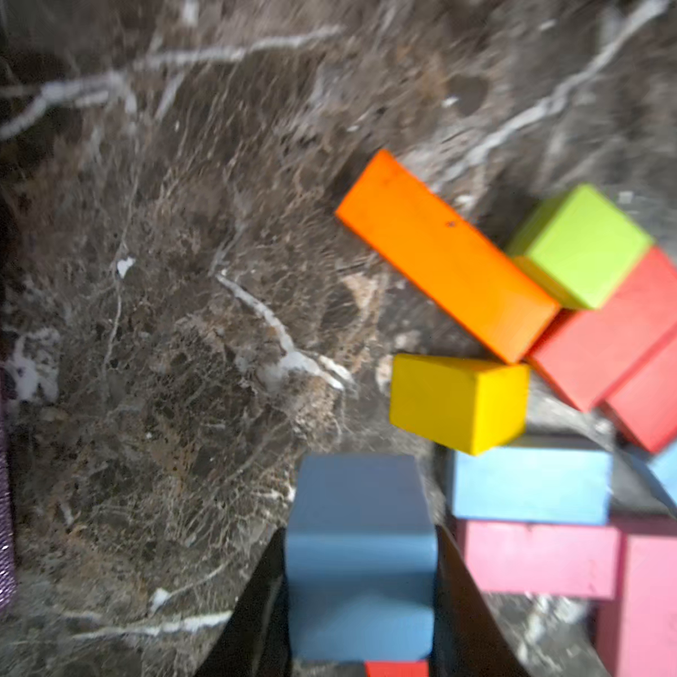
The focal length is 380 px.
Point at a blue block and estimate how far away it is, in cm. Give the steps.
Pixel: (359, 530)
Endpoints: (285, 558), (436, 558)
Apparent size = 436 - 285 = 151 px
Real size ~ 2.9 cm
Depth = focal length * real size / apparent size = 380 * 2.9 / 151 = 7.3 cm
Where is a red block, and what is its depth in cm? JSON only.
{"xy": [592, 346], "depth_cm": 14.4}
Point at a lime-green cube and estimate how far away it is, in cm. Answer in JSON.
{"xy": [577, 245], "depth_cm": 12.7}
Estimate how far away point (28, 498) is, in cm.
17.2
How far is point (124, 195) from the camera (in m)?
0.159
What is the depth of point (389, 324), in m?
0.160
